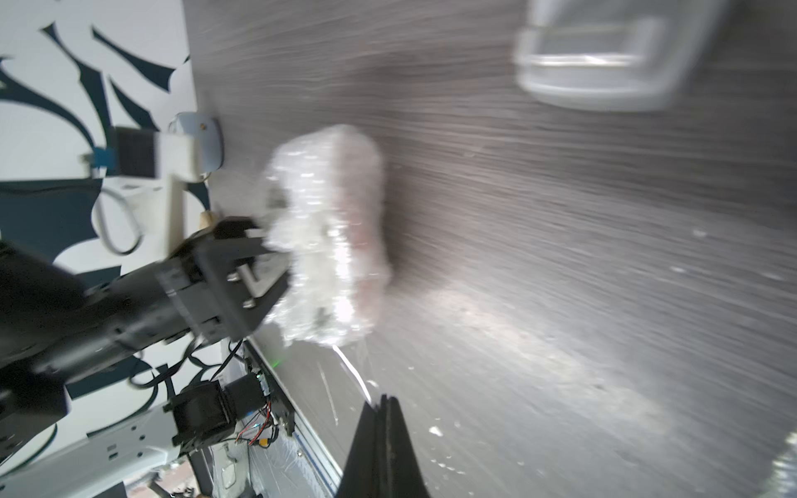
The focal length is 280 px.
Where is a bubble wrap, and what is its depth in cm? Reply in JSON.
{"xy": [328, 172], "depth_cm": 15.2}
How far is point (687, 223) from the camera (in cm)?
10.5
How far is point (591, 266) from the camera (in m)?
0.13
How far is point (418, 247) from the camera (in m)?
0.20
